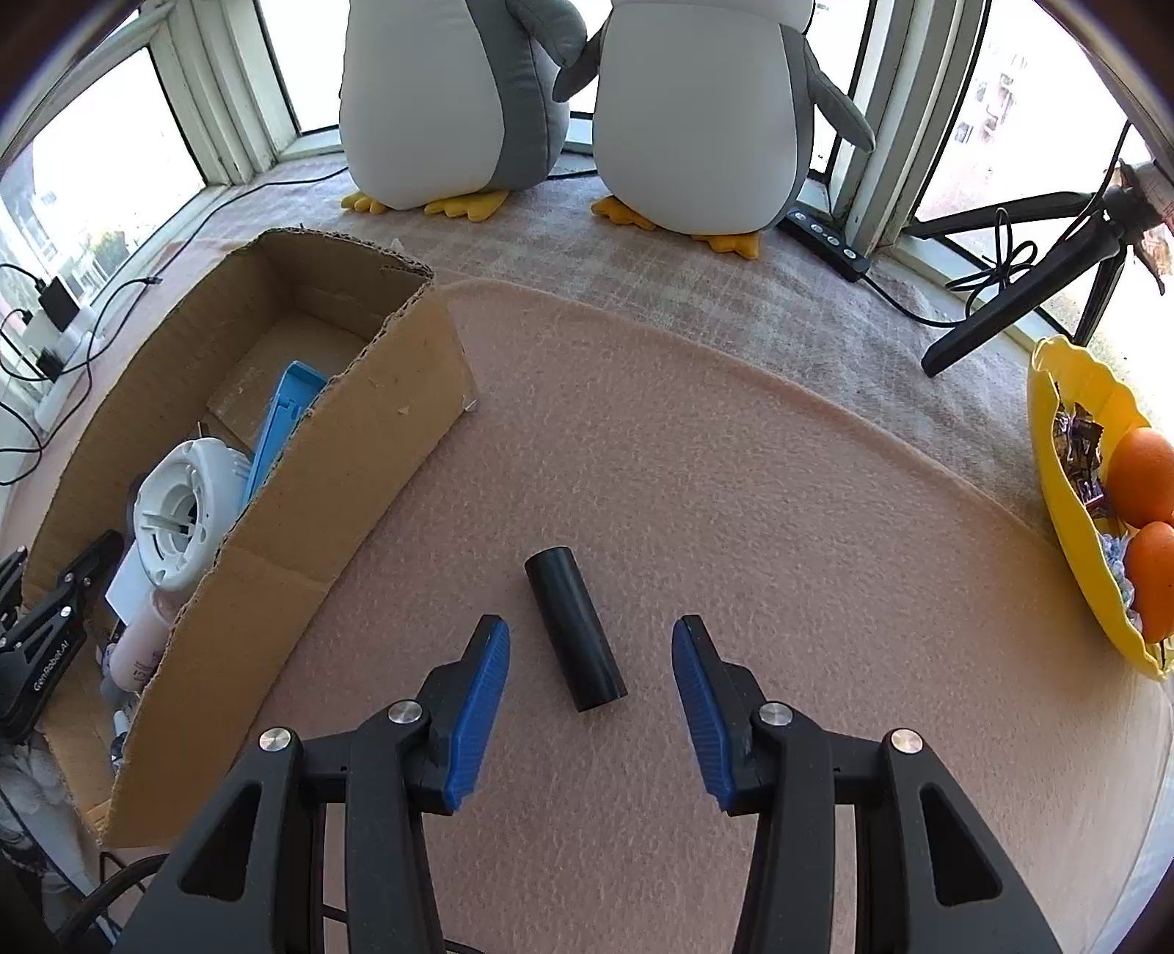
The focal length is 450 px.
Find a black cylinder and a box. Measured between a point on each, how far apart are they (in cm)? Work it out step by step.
Black cylinder: at (588, 667), depth ≈ 13.0 cm
Box: at (352, 310), depth ≈ 18.3 cm
Difference in the image plane ≈ 18.4 cm
Depth difference = 18.3 - 13.0 = 5.3 cm
Total distance = sqrt(difference in the image plane^2 + depth difference^2) = sqrt(18.4^2 + 5.3^2) = 19.1 cm
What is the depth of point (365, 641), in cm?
14.5
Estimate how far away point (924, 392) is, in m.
0.187
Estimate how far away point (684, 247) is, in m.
0.229
